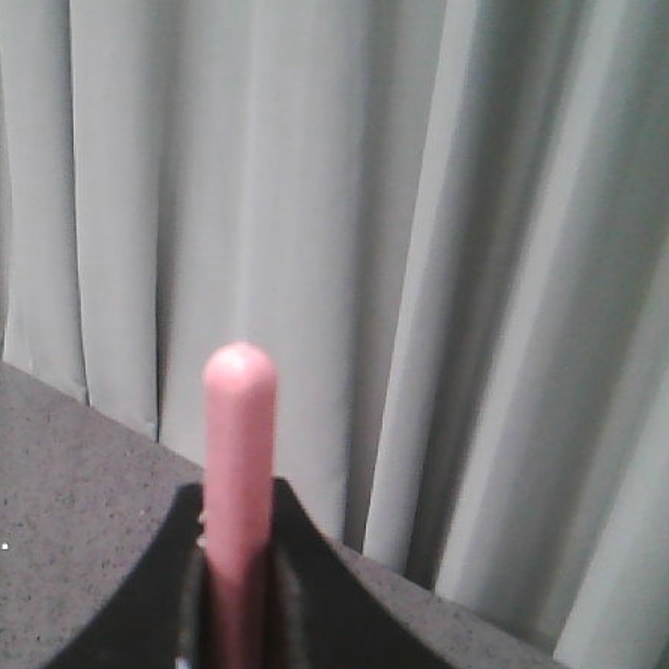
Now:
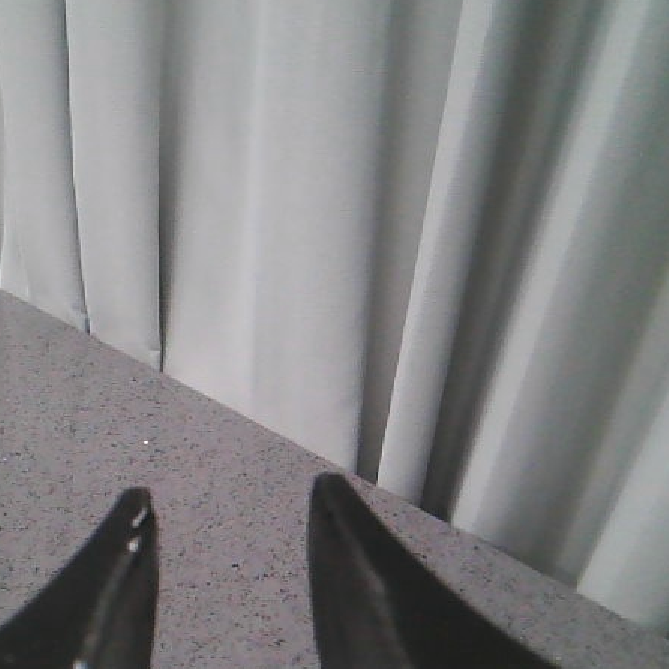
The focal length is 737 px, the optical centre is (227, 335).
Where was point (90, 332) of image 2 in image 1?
[90, 404]
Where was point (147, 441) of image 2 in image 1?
[143, 512]
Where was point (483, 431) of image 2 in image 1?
[460, 501]
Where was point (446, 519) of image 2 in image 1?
[429, 586]
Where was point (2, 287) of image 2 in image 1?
[5, 360]
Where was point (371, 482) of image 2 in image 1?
[357, 550]
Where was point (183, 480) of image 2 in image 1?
hidden
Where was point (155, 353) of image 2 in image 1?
[151, 424]
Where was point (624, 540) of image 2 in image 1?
[594, 606]
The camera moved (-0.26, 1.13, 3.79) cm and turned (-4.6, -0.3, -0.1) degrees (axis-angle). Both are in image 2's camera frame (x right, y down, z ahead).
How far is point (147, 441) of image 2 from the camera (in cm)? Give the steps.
Match in image 1: (143, 512)
Lens distortion: small
Without the rotation = (143, 512) rotated by (4.6, 0.3, 0.1) degrees = (148, 450)
Shift in y = 450 - 441 = 9 px, too small to triangulate
Depth ≈ 55.8 cm
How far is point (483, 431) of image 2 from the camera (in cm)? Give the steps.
Match in image 1: (460, 501)
Lens distortion: small
Without the rotation = (460, 501) rotated by (4.6, 0.3, 0.1) degrees = (461, 440)
Shift in x = 461 - 483 = -22 px
Pixels from centre = 461 - 227 = 234 px
Depth = (focal length × move right - pixels from centre × move ahead) / shift = (737 × (-0.26) - 234 × 3.79) / (-22) = (-191.62 - 886.86) / (-22) = -1078.48 / (-22) = 49.0 cm
